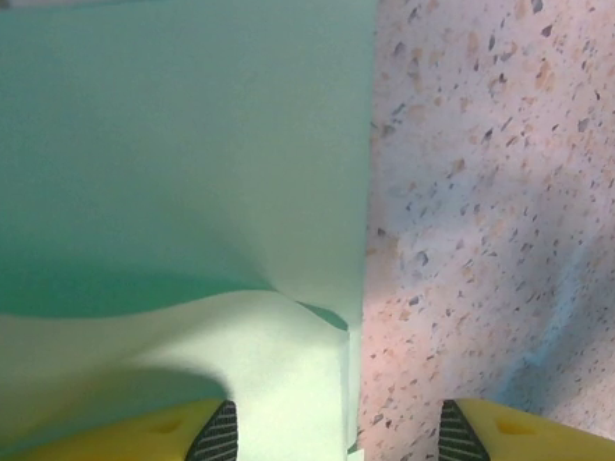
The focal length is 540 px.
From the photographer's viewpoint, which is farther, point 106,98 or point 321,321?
point 321,321

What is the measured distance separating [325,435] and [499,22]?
0.086m

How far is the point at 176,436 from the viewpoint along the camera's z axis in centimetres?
7.4

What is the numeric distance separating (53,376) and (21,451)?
0.010 meters

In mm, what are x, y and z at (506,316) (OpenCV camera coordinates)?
(53, 23, 143)

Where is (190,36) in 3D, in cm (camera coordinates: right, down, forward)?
(-1.4, -2.2, 6.3)

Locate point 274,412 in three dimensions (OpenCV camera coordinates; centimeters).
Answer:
(-0.6, 3.3, 9.9)

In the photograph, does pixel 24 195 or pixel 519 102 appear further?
pixel 519 102

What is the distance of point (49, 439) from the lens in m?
0.075

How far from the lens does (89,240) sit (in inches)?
2.62

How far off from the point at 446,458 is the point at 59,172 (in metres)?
0.074

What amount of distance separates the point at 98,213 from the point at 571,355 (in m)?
0.175

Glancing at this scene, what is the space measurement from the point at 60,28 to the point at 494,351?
5.17 inches

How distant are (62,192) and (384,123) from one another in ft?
0.160

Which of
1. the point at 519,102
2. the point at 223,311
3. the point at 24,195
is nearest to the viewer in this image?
the point at 24,195

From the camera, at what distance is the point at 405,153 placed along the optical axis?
0.093 m

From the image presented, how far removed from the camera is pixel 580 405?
0.221m

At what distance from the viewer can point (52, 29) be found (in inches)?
2.15

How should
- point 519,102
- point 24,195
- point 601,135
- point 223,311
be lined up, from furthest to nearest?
point 601,135 → point 519,102 → point 223,311 → point 24,195

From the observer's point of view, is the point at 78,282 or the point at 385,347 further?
the point at 385,347

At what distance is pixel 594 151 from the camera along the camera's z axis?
5.20 inches

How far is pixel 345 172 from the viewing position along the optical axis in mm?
86

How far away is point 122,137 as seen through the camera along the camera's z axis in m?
0.063
